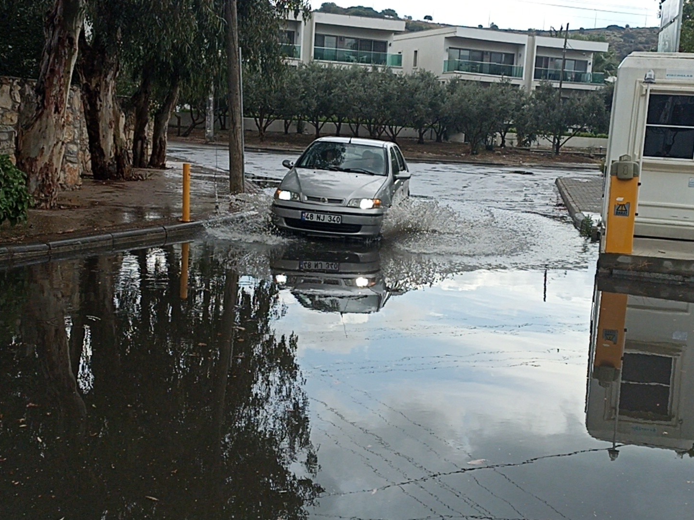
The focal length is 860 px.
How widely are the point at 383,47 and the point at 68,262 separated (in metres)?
64.4

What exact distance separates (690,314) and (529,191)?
17.5 m

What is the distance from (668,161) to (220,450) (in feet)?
31.7

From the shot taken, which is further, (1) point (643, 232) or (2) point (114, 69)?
(2) point (114, 69)

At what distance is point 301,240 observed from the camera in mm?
13083

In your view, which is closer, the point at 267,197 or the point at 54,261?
the point at 54,261

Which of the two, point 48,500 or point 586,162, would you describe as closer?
point 48,500

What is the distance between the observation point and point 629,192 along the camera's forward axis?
10946mm

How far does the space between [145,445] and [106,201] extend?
1183cm

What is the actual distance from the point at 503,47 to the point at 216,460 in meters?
71.7

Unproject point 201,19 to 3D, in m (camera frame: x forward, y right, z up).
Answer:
(16.54, -2.77, 4.58)

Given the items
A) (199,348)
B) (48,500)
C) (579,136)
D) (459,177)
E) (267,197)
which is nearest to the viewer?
(48,500)

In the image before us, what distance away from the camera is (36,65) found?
55.1 feet

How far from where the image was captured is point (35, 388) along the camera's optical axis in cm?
558

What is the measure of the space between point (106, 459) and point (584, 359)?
391cm

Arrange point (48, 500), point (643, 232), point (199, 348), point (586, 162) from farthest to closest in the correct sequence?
1. point (586, 162)
2. point (643, 232)
3. point (199, 348)
4. point (48, 500)

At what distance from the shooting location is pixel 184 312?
26.0 ft

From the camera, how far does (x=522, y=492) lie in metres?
4.28

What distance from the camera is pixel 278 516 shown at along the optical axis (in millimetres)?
3958

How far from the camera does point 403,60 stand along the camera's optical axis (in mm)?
74339

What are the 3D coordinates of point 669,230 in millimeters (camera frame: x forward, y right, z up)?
(12768, 4816, 443)

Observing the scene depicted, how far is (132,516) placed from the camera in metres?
3.89

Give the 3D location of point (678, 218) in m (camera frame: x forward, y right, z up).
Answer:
(12.59, 4.88, 0.61)
